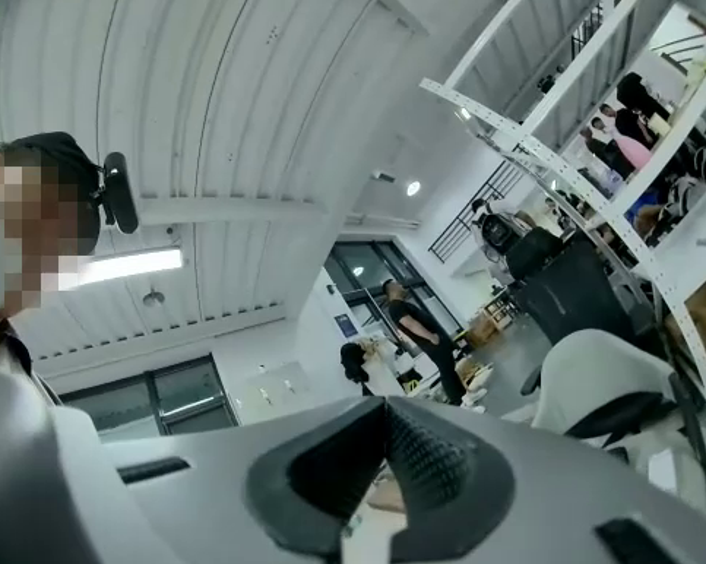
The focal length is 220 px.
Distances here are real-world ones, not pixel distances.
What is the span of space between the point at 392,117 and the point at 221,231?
1835 mm

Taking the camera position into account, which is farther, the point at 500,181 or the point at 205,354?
the point at 500,181

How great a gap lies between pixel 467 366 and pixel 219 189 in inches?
133.41

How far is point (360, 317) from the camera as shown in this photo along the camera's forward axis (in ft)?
14.792

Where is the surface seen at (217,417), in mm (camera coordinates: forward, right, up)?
(2355, -1758, -1666)

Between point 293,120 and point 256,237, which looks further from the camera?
point 256,237

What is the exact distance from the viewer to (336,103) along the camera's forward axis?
1.520 metres

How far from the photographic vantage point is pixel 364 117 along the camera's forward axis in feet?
5.500

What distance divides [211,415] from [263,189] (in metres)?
2.715

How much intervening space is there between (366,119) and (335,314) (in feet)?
9.933

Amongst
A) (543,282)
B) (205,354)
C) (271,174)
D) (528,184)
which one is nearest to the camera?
(543,282)

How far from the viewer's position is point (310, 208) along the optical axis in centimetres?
217.1

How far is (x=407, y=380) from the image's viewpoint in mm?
3450

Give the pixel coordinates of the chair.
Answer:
[604, 364]

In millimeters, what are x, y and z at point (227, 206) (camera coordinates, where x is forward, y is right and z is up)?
(1682, -1037, 610)

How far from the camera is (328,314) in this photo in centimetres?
385.4

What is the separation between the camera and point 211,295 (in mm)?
2509

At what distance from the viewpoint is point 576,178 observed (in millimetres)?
456
